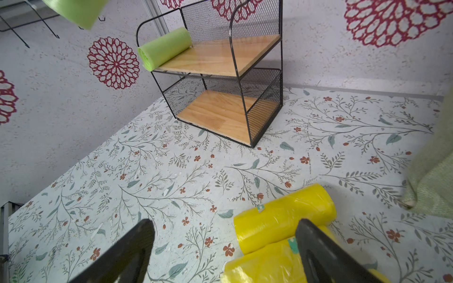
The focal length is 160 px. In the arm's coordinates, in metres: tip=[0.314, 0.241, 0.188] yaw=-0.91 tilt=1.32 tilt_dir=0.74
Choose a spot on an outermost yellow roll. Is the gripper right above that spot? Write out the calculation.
Outermost yellow roll: pixel (265, 224)
Spot straight below the gripper: (257, 275)
Offset right in the picture: about 0.016 m
Offset up in the picture: about 0.051 m
Picture right, in the arm's axes = (cos(yaw), sin(yaw)) = (cos(-0.91), sin(-0.91)) = (0.614, -0.790)
Picture up, in the arm's axes = (-sin(yaw), cos(yaw)) = (0.790, 0.614)
Move = offset right * picture right + offset up * picture up = 0.016 * (0.614, -0.790) + 0.051 * (0.790, 0.614) = (0.050, 0.019) m
Goal = tip + move = (0.314, 0.241) + (0.050, 0.019) = (0.364, 0.260) m
Length of the move = sqrt(0.050^2 + 0.019^2) = 0.053 m
Lined up (within 0.02 m)? 0.053 >= 0.02, so no
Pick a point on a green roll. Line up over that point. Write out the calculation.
Green roll: pixel (159, 50)
Spot straight below the gripper: (257, 275)
Offset right in the picture: about -0.158 m
Offset up in the picture: about 0.380 m
Picture right, in the arm's axes = (cos(yaw), sin(yaw)) = (cos(-0.91), sin(-0.91)) = (0.614, -0.790)
Picture up, in the arm's axes = (-sin(yaw), cos(yaw)) = (0.790, 0.614)
Move = offset right * picture right + offset up * picture up = -0.158 * (0.614, -0.790) + 0.380 * (0.790, 0.614) = (0.203, 0.358) m
Goal = tip + move = (0.314, 0.241) + (0.203, 0.358) = (0.517, 0.599) m
Length of the move = sqrt(0.203^2 + 0.358^2) = 0.412 m
Already lined up (within 0.02 m)? 0.412 >= 0.02, so no
